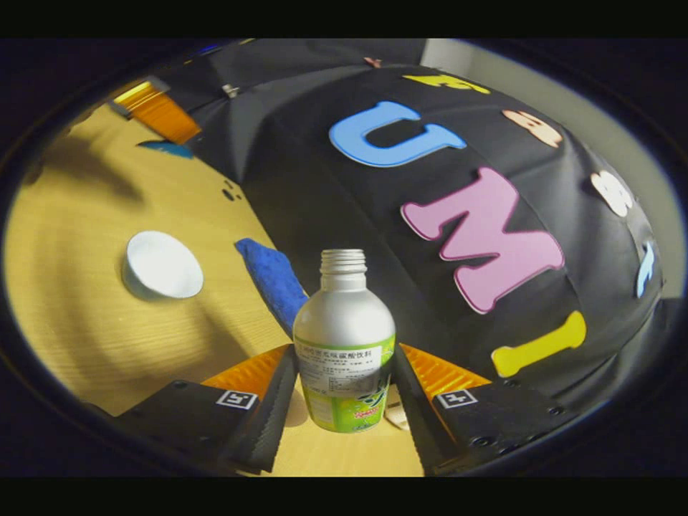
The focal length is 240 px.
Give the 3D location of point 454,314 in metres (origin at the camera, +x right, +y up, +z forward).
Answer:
(0.245, -0.143, 0.454)

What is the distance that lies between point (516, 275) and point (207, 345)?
1.908 ft

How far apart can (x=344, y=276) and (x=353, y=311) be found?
0.069 feet

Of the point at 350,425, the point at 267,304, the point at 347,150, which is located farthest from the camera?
the point at 347,150

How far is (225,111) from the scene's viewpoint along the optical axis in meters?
0.432

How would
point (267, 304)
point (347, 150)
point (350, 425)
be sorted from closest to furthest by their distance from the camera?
point (350, 425) → point (267, 304) → point (347, 150)

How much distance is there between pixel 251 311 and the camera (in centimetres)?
29.8

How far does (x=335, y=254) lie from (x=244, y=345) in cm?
19.7

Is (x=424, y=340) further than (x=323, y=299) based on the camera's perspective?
Yes

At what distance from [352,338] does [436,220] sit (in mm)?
433

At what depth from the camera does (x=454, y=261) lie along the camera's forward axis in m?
0.454

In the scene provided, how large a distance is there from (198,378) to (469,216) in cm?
55.1

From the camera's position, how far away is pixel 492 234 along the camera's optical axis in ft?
1.420

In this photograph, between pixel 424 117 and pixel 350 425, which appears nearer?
pixel 350 425

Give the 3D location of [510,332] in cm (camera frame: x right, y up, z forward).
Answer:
(39.9, -20.0, 41.3)

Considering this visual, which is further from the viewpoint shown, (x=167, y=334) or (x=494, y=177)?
(x=494, y=177)

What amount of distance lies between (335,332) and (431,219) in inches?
17.04

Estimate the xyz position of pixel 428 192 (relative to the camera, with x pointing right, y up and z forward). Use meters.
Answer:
(0.189, 0.167, 0.468)

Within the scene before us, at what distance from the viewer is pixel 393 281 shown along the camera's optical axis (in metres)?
0.491

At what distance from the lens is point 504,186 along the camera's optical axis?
16.60 inches

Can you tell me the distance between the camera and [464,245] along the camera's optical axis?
44.8 cm

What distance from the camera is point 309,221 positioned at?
54.3 centimetres

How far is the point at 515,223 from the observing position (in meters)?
0.418
